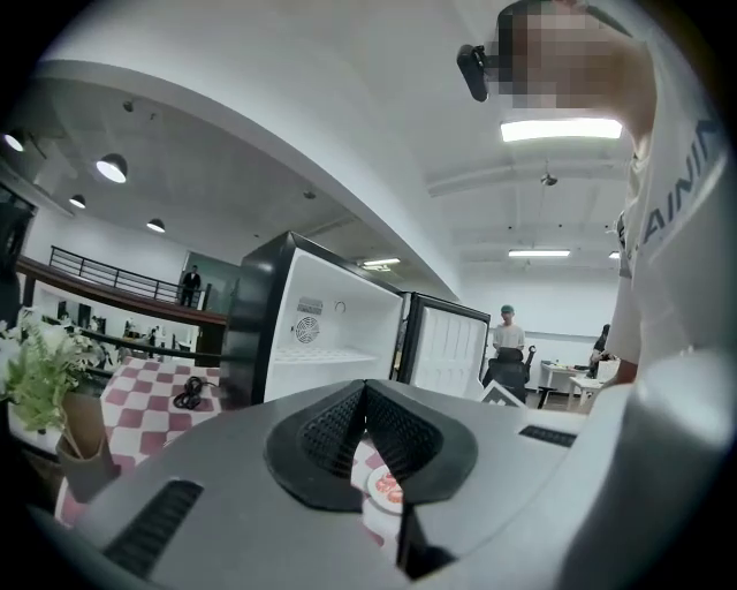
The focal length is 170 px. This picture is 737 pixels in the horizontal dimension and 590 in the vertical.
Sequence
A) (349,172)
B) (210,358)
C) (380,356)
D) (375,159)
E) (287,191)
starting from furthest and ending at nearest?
(287,191) → (375,159) → (349,172) → (210,358) → (380,356)

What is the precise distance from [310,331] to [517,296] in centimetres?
481.6

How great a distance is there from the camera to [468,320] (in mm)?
592

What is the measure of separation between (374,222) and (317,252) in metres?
1.607

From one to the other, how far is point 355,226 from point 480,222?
101.70 inches

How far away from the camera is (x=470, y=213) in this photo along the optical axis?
2804mm

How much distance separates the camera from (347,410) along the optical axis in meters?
0.084

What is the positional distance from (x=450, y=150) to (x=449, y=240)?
1.888 metres

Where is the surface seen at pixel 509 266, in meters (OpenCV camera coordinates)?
(3.673, -0.727, 3.608)

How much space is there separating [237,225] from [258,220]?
2.485 feet

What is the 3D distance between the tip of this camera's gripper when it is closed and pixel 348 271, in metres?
0.267

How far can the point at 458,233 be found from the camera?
3447 millimetres

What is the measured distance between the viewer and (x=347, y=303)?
633 mm

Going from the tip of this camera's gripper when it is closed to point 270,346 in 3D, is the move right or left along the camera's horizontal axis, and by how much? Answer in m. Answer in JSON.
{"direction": "left", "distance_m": 0.147}

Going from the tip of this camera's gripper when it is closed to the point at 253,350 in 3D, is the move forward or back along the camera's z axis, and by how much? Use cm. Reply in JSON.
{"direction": "forward", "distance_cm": 12.4}

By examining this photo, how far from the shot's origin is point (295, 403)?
7.4 centimetres

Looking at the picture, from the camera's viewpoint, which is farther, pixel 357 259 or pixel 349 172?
pixel 357 259

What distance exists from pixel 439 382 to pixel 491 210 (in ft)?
11.172

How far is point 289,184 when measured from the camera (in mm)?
2371

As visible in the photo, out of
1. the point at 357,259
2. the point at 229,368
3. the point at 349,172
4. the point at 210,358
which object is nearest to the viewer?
the point at 229,368

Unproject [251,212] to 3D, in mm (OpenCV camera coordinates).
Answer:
(-2378, -1763, 3116)

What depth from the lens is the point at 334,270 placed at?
0.334 metres

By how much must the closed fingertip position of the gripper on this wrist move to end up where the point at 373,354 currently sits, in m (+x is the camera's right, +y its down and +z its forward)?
(0.024, 0.137, 0.435)

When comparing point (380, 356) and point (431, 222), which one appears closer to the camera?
point (380, 356)

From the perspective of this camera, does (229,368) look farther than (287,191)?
No

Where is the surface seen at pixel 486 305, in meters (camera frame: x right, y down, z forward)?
(3.059, 0.260, 3.813)

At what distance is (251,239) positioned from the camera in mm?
4252
